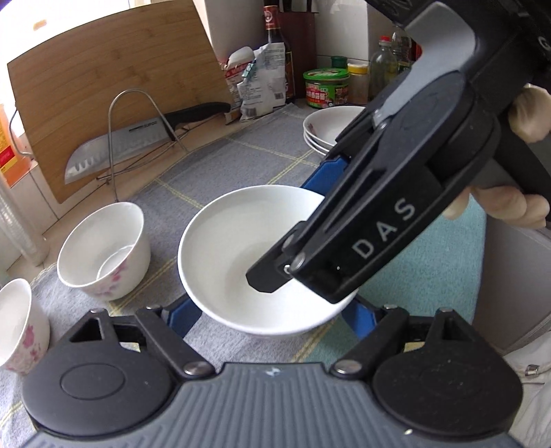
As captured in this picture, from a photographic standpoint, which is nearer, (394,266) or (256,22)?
(394,266)

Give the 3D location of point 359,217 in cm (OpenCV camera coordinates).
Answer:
(2.3, -0.4, 6.6)

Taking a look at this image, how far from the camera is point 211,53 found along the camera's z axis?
1.250 feet

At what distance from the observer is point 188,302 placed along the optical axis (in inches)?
4.68

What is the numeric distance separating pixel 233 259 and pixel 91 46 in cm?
38.9

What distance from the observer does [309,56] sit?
51.3 centimetres

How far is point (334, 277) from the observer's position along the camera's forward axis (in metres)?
0.078

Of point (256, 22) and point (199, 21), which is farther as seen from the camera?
point (256, 22)

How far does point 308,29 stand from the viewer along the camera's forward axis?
46.4 cm

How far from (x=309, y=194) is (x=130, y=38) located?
0.390m

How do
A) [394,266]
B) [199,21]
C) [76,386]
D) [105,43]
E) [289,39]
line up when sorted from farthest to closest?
[289,39] > [199,21] > [105,43] > [394,266] > [76,386]

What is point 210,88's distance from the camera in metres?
0.397

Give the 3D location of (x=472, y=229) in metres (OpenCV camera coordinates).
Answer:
(0.231, -0.002, 0.234)

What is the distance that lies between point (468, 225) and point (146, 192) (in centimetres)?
42.7

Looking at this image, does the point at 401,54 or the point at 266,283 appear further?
the point at 401,54

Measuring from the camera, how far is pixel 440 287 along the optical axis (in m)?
0.192

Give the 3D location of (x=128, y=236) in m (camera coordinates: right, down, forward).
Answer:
(-0.159, 0.006, 0.253)

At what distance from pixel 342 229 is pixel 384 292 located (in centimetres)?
16.0

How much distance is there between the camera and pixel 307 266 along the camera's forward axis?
7.7cm

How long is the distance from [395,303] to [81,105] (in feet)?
1.459

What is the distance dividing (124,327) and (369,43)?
0.660 m

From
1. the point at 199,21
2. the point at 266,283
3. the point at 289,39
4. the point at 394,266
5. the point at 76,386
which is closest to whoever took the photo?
the point at 76,386

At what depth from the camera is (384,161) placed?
0.066 metres
